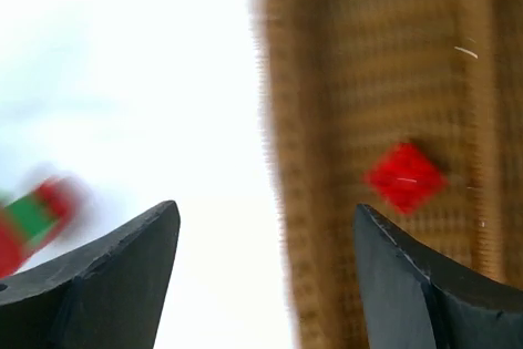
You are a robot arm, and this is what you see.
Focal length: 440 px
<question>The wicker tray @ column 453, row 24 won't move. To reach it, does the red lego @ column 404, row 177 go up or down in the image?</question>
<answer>up</answer>
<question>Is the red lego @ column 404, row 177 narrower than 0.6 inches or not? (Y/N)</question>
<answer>N</answer>
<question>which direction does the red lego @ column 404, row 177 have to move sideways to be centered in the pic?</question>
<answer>left</answer>
